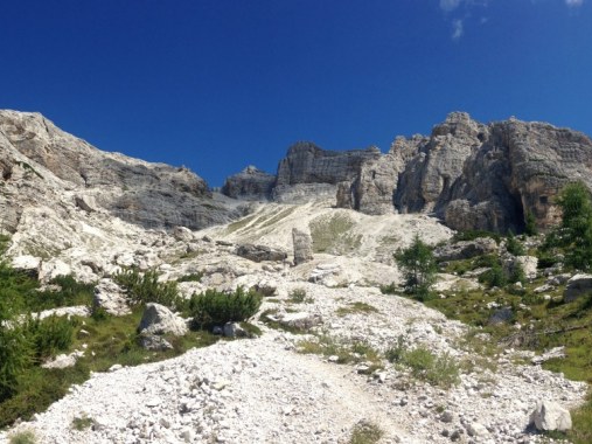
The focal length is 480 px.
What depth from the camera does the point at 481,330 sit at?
30.0 meters

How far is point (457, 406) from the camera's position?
15.9 metres

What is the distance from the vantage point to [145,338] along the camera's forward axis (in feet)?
82.9

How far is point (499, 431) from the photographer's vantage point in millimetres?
13928

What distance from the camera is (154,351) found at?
24.5 metres

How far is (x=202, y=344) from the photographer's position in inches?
998

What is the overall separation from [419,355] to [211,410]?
9.01 m

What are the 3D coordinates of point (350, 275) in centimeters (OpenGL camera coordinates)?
(682, -654, -5819)

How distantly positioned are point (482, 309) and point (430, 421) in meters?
24.5

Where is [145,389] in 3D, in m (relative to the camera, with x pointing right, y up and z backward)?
(-5.69, -6.40, -18.76)

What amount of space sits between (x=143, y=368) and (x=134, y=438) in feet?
22.7

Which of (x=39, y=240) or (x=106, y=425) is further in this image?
(x=39, y=240)

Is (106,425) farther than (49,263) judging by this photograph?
No

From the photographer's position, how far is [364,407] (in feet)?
55.0

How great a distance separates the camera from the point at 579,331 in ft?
82.8

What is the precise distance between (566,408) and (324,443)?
329 inches

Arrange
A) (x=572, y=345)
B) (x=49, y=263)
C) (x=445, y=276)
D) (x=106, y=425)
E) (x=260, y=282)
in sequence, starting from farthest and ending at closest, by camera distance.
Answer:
(x=445, y=276) → (x=49, y=263) → (x=260, y=282) → (x=572, y=345) → (x=106, y=425)

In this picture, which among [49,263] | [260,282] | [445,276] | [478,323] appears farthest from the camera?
[445,276]

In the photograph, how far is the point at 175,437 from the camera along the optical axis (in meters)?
15.0

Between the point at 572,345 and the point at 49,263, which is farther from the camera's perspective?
the point at 49,263

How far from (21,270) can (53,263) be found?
6.08 m

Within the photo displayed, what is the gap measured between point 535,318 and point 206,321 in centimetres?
2171

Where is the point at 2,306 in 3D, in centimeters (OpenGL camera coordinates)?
(-1122, -327, -1943)
